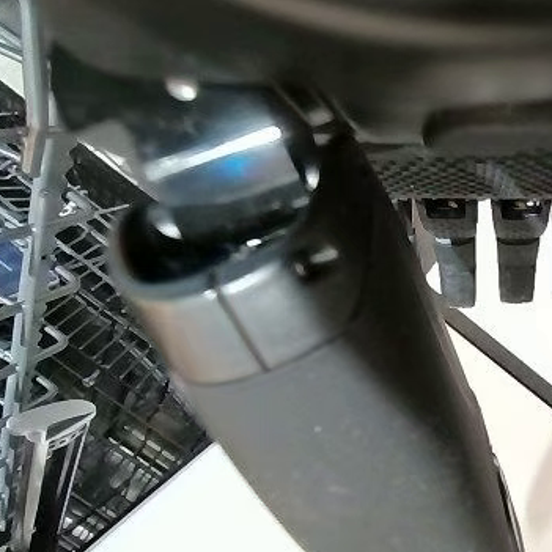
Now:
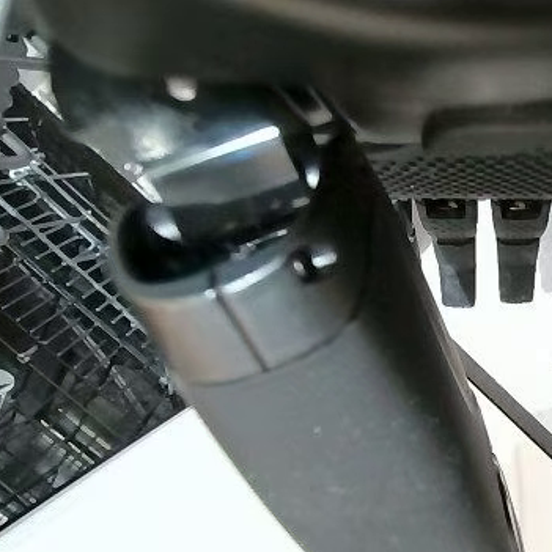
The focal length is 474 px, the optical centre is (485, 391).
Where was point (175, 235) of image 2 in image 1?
on the gripper
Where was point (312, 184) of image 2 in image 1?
on the gripper
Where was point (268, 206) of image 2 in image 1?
on the gripper
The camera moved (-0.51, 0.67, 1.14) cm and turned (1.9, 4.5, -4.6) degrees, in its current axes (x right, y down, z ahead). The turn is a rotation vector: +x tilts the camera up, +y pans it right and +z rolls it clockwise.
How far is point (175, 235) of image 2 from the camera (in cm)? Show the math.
In image 1: it moves with the camera, so can't triangulate
Depth ≈ 4.8 cm
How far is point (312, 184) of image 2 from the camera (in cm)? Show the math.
In image 1: it moves with the camera, so can't triangulate
Depth ≈ 4.7 cm
